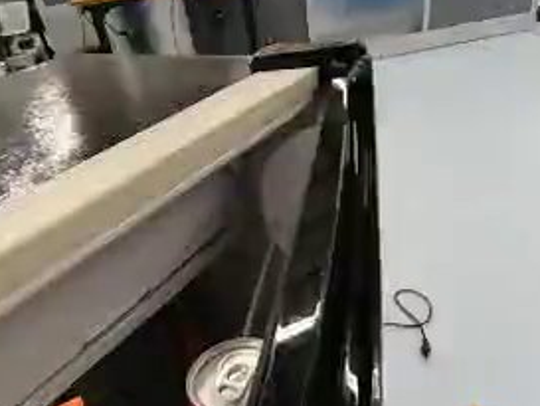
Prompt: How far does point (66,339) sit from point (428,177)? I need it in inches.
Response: 75.6 in

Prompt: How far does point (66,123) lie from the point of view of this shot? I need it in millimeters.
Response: 394 mm

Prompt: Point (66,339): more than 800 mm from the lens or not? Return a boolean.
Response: false

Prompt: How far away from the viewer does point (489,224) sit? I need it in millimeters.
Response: 1669 mm

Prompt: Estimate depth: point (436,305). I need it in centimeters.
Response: 131.7 cm

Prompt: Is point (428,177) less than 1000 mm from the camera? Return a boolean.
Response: false

